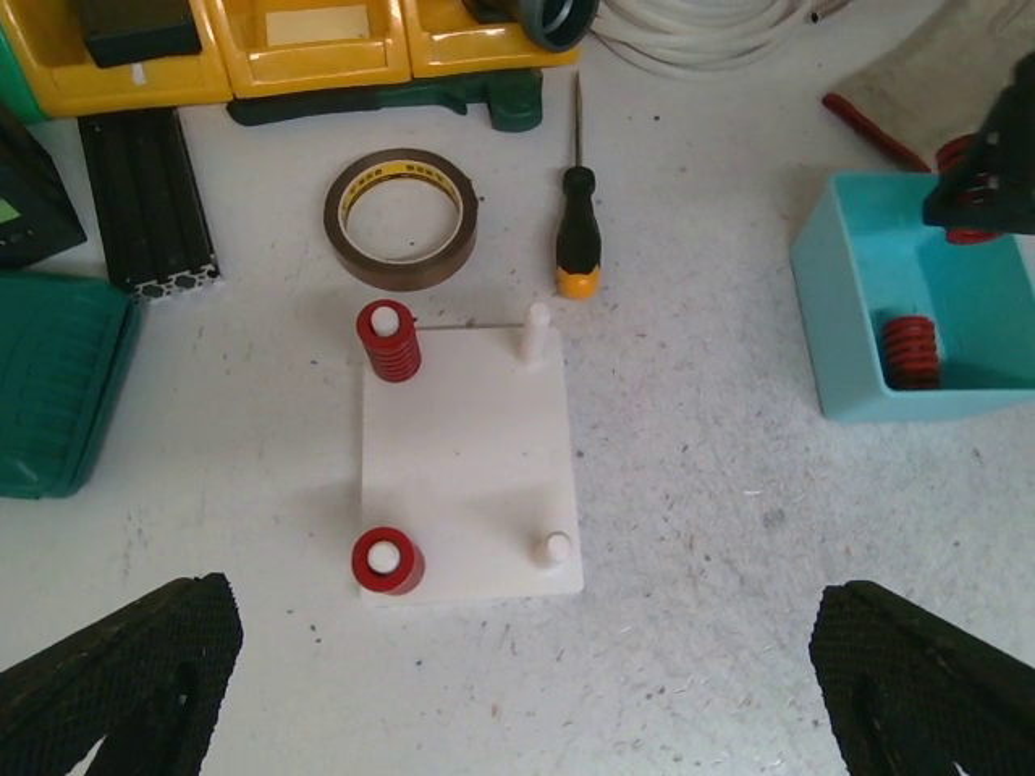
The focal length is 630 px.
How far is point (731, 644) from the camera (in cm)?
34.9
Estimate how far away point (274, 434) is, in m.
0.373
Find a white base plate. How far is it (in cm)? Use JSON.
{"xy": [464, 440], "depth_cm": 36.3}
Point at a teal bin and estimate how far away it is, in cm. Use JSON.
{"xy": [982, 314], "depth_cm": 38.8}
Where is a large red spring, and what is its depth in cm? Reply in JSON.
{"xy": [979, 194], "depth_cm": 30.8}
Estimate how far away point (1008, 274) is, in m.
0.369
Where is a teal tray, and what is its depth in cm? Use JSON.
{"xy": [70, 330], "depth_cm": 33.8}
